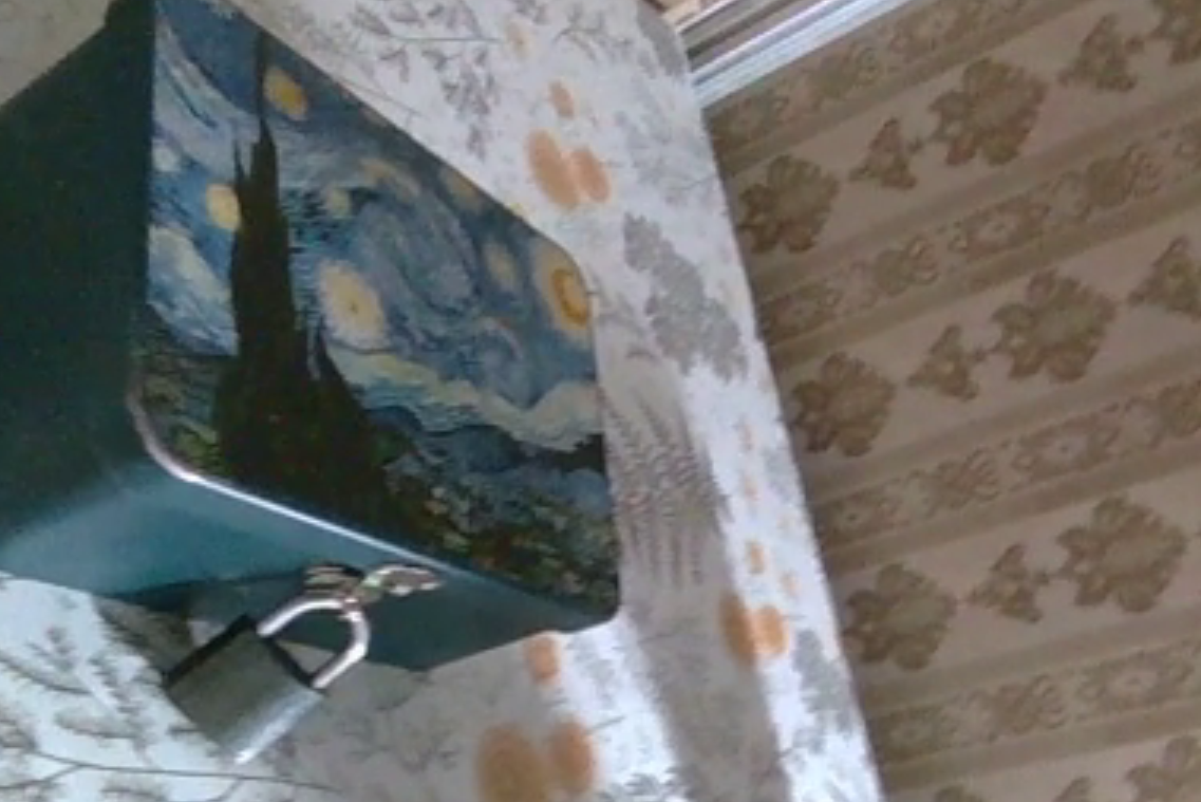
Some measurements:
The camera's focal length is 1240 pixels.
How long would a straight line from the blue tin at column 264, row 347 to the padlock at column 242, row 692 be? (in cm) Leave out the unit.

9.1

